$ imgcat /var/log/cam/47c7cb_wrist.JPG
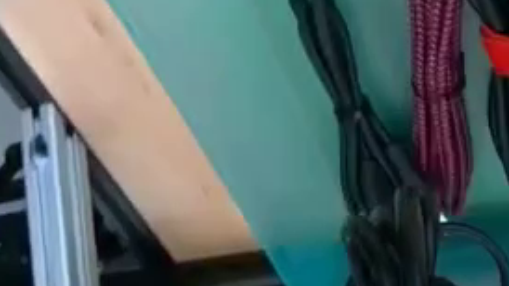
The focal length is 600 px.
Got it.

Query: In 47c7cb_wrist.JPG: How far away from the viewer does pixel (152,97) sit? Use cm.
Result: Around 25.8 cm.
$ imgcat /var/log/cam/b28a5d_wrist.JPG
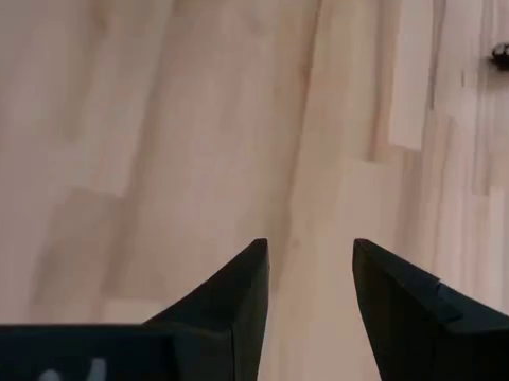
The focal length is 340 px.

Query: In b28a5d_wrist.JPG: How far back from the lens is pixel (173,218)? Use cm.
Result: That's 28.3 cm.
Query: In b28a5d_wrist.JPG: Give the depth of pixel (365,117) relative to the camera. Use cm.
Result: Close to 33.6 cm.
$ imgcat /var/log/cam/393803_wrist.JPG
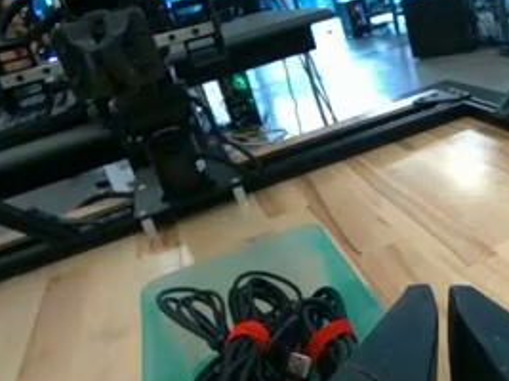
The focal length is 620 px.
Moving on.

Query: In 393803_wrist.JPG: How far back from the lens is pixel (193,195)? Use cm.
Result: 73.4 cm, roughly.
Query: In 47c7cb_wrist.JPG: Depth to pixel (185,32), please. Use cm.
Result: Close to 23.4 cm.
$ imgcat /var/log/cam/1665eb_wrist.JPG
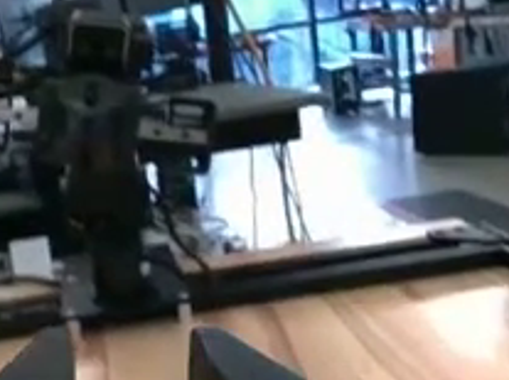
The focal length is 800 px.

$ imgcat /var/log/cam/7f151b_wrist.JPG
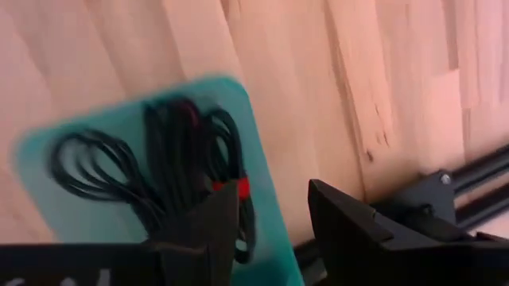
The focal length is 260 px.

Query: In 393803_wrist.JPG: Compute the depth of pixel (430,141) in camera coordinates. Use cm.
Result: It's about 71.2 cm away.
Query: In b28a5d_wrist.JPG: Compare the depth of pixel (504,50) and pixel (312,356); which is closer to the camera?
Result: Should be pixel (312,356).
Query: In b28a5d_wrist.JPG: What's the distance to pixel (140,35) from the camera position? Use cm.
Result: I'd estimate 30.1 cm.
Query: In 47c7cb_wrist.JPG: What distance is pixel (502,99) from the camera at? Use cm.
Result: I'd estimate 19.4 cm.
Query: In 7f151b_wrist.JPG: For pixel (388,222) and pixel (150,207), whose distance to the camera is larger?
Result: Looks like pixel (150,207).
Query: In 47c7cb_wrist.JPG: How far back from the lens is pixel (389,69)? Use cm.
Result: 22.0 cm, roughly.
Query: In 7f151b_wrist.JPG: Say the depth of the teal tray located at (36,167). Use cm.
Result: It's roughly 18.0 cm from the lens.
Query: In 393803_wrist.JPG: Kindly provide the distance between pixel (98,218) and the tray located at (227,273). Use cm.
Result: roughly 37.7 cm
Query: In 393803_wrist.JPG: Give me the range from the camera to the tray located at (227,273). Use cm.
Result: 43.4 cm or so.
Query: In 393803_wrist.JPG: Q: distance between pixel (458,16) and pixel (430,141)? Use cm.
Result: Around 416.5 cm.
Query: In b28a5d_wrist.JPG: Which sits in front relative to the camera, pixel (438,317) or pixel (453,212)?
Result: Pixel (438,317) is nearer the lens.
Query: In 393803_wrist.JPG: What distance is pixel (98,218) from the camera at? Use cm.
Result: That's 77.4 cm.
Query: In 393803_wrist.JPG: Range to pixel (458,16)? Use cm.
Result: 445.2 cm.
